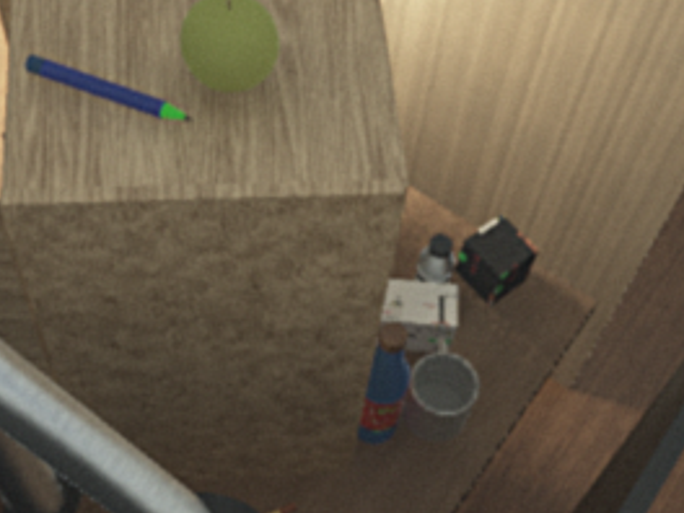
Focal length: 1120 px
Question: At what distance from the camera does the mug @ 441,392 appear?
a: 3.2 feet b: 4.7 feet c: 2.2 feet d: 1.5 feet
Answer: b: 4.7 feet

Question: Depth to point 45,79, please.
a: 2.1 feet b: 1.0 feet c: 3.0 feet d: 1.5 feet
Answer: c: 3.0 feet

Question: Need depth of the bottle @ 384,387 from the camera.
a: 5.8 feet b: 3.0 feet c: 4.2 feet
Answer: c: 4.2 feet

